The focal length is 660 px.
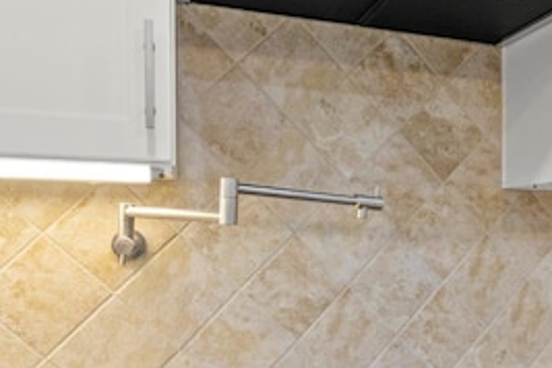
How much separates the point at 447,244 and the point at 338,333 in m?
0.34

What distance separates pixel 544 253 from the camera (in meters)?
1.60

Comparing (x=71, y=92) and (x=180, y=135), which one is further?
(x=180, y=135)

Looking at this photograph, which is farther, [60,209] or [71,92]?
[60,209]

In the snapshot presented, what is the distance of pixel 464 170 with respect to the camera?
1568 mm

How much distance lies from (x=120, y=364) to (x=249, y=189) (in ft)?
1.45

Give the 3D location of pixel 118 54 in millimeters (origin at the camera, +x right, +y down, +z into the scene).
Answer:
(-228, -191, 1100)

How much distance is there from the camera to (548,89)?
4.61 feet

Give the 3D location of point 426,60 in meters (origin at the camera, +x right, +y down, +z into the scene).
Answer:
(0.36, -0.29, 1.57)

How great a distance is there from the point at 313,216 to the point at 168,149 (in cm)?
48

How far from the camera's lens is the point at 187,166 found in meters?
1.44

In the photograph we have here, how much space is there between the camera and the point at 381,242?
4.97 feet

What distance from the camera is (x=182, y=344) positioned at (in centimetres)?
141

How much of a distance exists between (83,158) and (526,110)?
0.97 m

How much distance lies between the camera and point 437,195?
1.55 m

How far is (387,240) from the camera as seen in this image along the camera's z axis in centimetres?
152

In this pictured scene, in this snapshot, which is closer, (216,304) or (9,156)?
(9,156)

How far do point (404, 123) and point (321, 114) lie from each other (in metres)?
0.20

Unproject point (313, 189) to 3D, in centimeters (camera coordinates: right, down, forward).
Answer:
(9, 1, 149)

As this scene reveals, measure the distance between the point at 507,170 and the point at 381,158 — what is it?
12.8 inches

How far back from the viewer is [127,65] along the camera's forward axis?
3.61 feet
